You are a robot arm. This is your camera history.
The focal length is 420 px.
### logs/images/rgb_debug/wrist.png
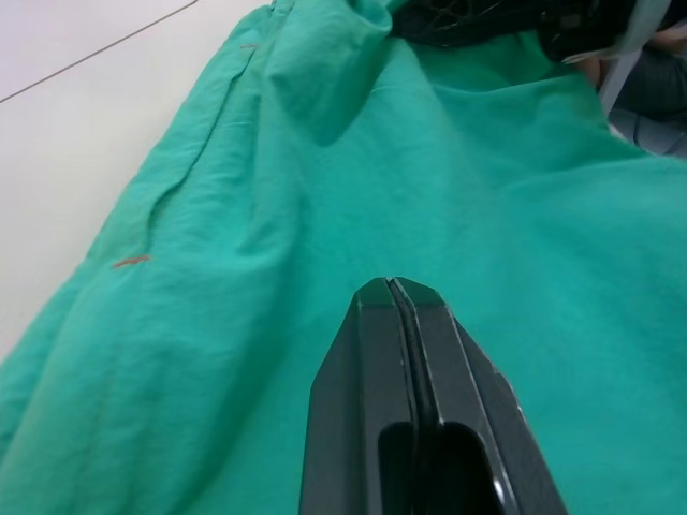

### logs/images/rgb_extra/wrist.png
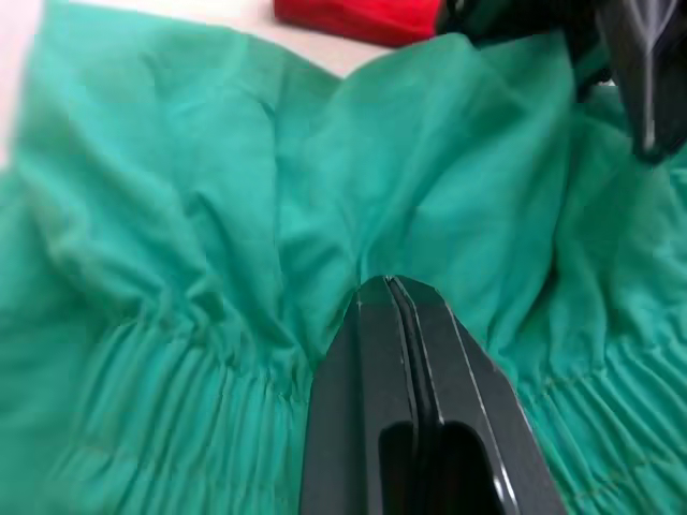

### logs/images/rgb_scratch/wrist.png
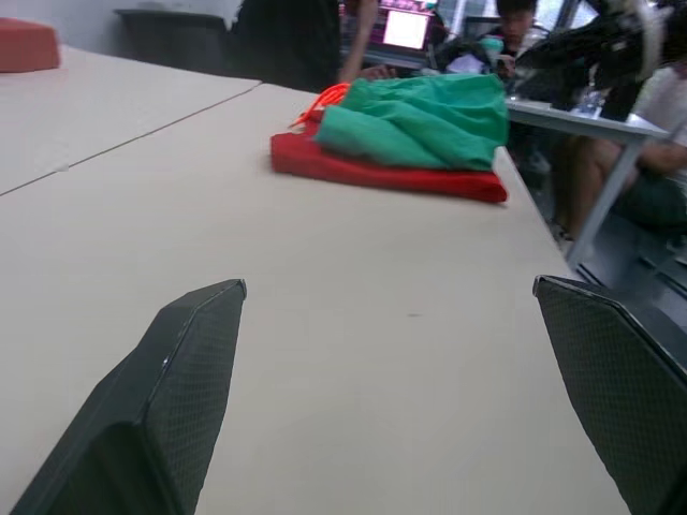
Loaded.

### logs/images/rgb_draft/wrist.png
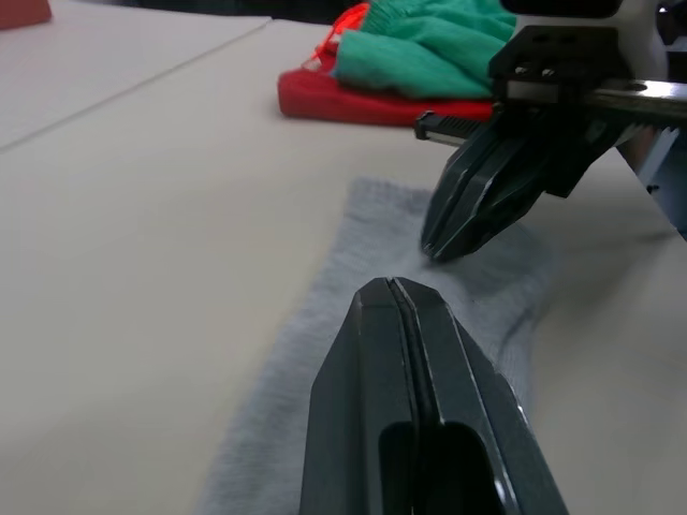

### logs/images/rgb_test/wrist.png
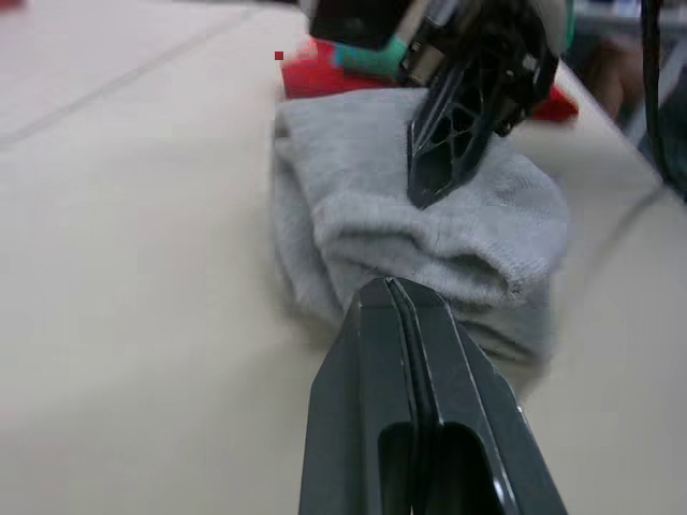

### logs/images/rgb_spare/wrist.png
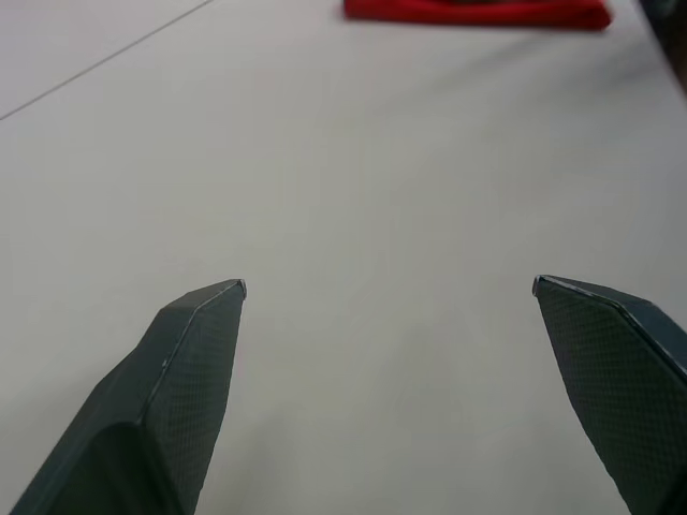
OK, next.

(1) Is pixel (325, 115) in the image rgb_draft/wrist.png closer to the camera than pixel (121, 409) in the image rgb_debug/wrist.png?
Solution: nope
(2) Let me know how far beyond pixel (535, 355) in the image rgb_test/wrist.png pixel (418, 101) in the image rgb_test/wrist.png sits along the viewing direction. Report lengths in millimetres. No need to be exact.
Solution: ~41 millimeters
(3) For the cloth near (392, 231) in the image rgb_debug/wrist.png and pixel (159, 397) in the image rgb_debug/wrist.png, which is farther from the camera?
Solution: the cloth near (392, 231) in the image rgb_debug/wrist.png
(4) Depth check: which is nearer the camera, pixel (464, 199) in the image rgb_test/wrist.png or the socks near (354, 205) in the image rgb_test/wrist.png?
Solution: the socks near (354, 205) in the image rgb_test/wrist.png
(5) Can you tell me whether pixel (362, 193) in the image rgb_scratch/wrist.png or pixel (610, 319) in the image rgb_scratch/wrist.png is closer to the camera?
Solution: pixel (610, 319) in the image rgb_scratch/wrist.png
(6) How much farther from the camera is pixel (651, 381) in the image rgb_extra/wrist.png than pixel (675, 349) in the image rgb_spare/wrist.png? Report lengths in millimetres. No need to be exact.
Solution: 23 millimeters
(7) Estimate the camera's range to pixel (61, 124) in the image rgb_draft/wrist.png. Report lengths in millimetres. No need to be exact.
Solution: ~302 millimeters
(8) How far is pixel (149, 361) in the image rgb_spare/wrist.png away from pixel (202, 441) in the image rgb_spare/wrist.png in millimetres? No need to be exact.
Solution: ~19 millimeters
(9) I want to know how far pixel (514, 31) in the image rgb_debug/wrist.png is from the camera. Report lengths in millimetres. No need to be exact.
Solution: ~183 millimeters
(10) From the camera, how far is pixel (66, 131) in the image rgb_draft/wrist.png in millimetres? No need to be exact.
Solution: ~294 millimeters
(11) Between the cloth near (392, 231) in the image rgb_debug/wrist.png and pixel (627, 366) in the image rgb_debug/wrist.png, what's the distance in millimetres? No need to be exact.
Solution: ~70 millimeters
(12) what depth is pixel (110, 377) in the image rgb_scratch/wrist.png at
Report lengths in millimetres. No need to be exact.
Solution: ~61 millimeters
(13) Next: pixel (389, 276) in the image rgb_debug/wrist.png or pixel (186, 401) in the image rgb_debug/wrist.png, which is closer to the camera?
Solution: pixel (186, 401) in the image rgb_debug/wrist.png
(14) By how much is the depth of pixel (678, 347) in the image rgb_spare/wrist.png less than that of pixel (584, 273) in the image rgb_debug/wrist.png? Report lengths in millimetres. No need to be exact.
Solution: 60 millimeters
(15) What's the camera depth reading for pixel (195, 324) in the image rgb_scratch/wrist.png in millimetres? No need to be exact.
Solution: ~72 millimeters
